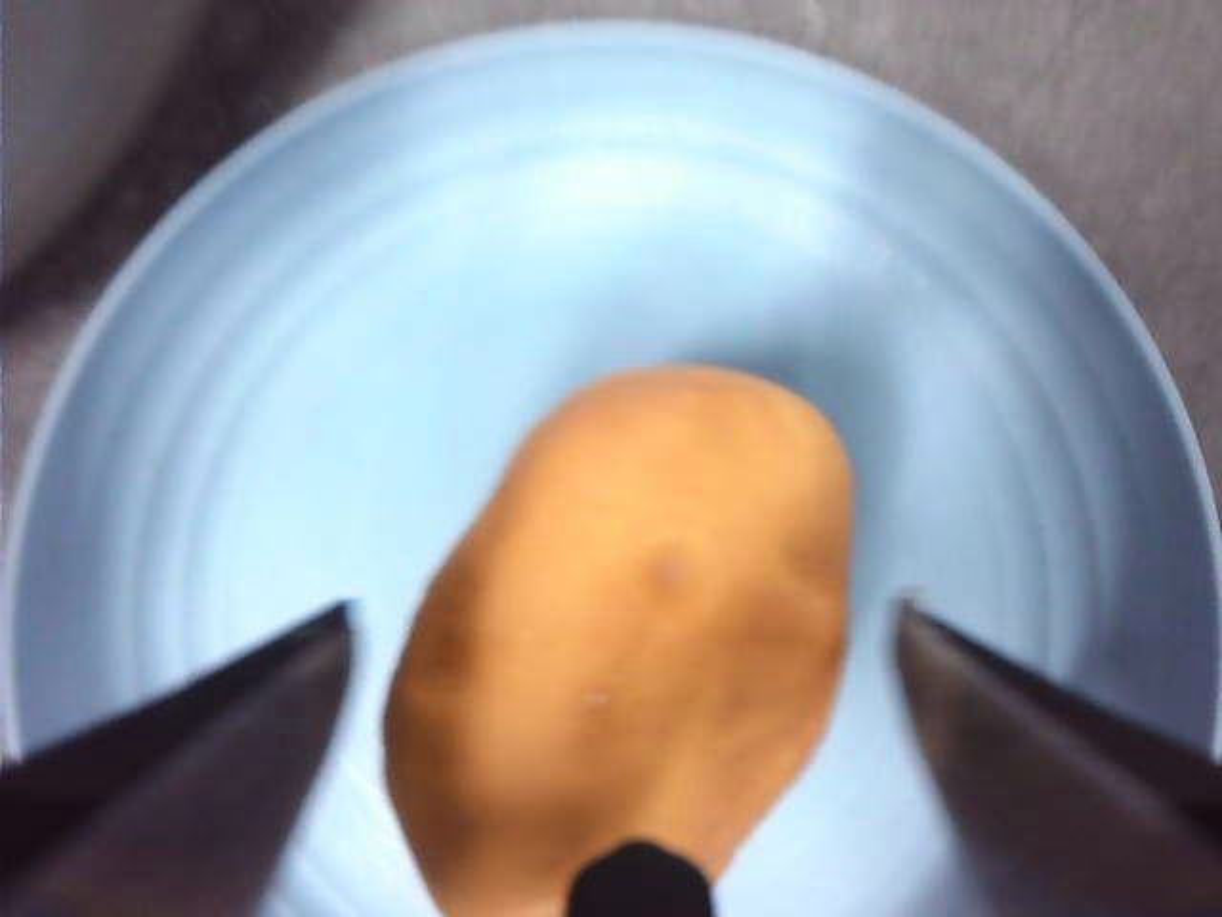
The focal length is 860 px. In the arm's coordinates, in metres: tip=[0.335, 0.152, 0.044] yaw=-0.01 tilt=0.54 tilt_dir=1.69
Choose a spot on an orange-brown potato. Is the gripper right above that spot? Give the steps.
Orange-brown potato: pixel (617, 673)
Where the gripper would land: (625, 622)
Error right in the picture ~ 0.001 m
Error up in the picture ~ -0.006 m
Picture right, in the arm's axes = (cos(yaw), sin(yaw)) = (cos(-0.01), sin(-0.01)) = (1.000, -0.010)
Picture up, in the arm's axes = (-sin(yaw), cos(yaw)) = (0.010, 1.000)
Move = error right * picture right + error up * picture up = 0.001 * (1.000, -0.010) + (-0.006) * (0.010, 1.000) = (0.001, -0.006) m
New position = tip + move = (0.335, 0.152) + (0.001, -0.006) = (0.336, 0.146) m
Distance to move = sqrt(0.001**2 + (-0.006)**2) = 0.006 m
Lined up (within 0.02 m)? 0.006 < 0.02, so yes
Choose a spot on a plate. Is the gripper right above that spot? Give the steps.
Plate: pixel (520, 214)
Where the gripper would land: (625, 622)
Error right in the picture ~ -0.023 m
Error up in the picture ~ 0.076 m
Picture right, in the arm's axes = (cos(yaw), sin(yaw)) = (cos(-0.01), sin(-0.01)) = (1.000, -0.010)
Picture up, in the arm's axes = (-sin(yaw), cos(yaw)) = (0.010, 1.000)
Move = error right * picture right + error up * picture up = -0.023 * (1.000, -0.010) + 0.076 * (0.010, 1.000) = (-0.022, 0.076) m
New position = tip + move = (0.335, 0.152) + (-0.022, 0.076) = (0.313, 0.228) m
Distance to move = sqrt((-0.022)**2 + 0.076**2) = 0.079 m
Lined up (within 0.02 m)? 0.079 >= 0.02, so no
